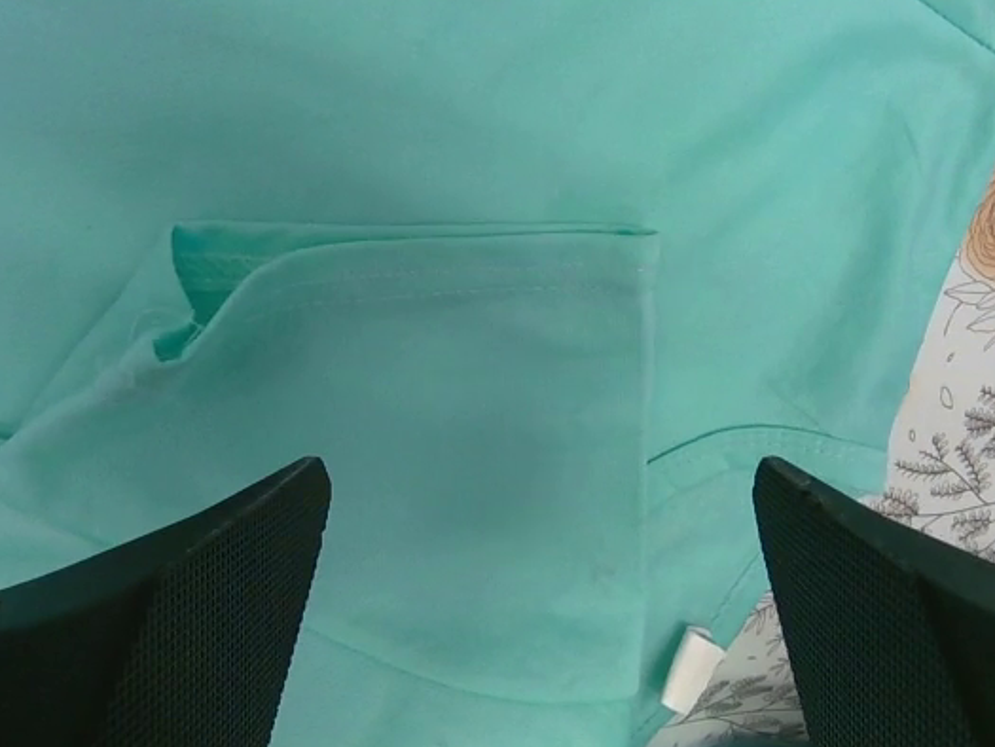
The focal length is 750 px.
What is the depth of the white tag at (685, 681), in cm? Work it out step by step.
Real size ~ 2.9 cm
Endpoints: (671, 710), (710, 633)
Size in pixels = sqrt((710 - 671)**2 + (710 - 633)**2) = 86 px
Depth = focal length * real size / size in pixels = 750 * 2.9 / 86 = 25.3 cm
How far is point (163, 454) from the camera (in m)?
0.188
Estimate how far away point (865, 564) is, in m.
0.097
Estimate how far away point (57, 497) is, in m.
0.183
